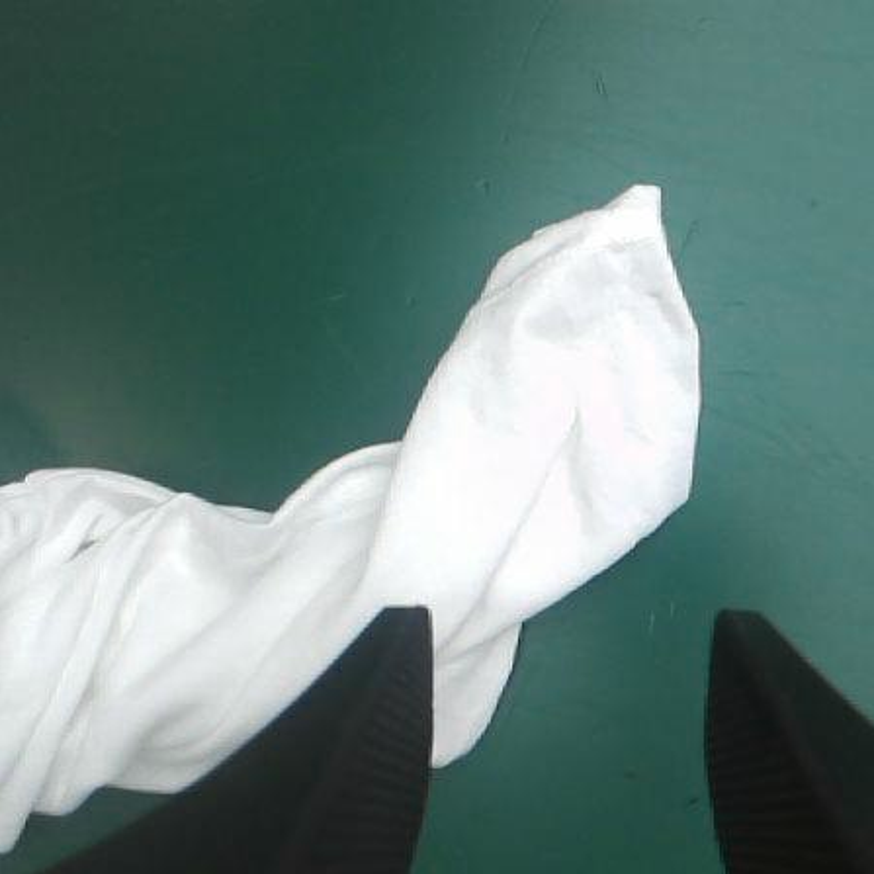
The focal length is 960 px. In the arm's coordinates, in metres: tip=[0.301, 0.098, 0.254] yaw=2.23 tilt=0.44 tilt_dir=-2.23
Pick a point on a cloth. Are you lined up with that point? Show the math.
Cloth: pixel (128, 624)
Going straight down, the gripper lands at: (625, 567)
Gap right in the picture ≈ -0.149 m
Gap up in the picture ≈ -0.020 m
Picture right, in the arm's axes = (cos(yaw), sin(yaw)) = (cos(2.23), sin(2.23)) = (-0.612, 0.790)
Picture up, in the arm's axes = (-sin(yaw), cos(yaw)) = (-0.790, -0.612)
Move = gap right × picture right + gap up × picture up = -0.149 × (-0.612, 0.790) + (-0.020) × (-0.790, -0.612) = (0.107, -0.105) m
Target = tip + move = (0.301, 0.098) + (0.107, -0.105) = (0.408, -0.007) m
Length of the move = √(0.107² + (-0.105)²) = 0.150 m
Lined up (within 0.02 m)? 0.150 ≥ 0.02, so no
